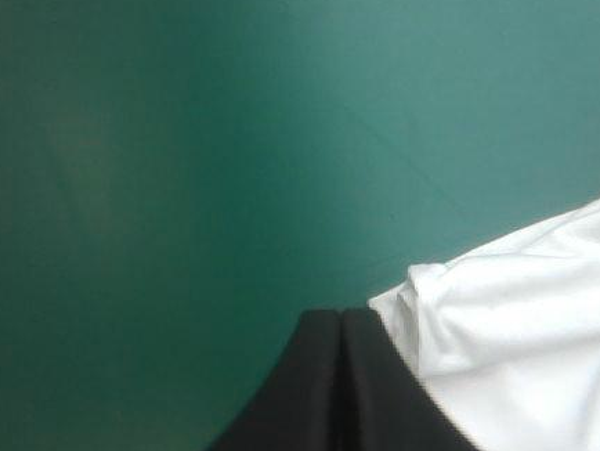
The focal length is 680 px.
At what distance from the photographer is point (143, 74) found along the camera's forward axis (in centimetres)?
46.4

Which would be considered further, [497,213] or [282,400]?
[497,213]

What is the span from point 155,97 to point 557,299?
284mm

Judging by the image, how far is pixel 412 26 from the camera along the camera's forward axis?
1.462ft

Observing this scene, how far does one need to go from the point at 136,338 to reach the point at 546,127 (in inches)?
11.04

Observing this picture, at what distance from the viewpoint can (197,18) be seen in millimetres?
470

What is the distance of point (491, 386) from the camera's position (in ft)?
1.24

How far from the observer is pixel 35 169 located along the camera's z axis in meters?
0.46

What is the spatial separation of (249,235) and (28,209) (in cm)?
14.5

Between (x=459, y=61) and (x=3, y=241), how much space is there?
31.3 centimetres

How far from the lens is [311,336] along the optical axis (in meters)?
0.10

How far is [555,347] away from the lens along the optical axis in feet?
1.25

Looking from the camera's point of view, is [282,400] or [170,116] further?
[170,116]

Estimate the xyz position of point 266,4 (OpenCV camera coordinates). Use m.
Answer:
(-0.023, -0.152, 0.465)

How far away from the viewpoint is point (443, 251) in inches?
15.94

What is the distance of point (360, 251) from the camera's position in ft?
1.35

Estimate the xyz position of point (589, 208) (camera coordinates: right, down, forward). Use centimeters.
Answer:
(17.2, -1.0, 39.9)

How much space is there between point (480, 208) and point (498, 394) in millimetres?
107

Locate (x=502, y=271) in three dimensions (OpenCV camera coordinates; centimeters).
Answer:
(11.7, 2.7, 39.3)

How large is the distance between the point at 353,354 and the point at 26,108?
0.43 m
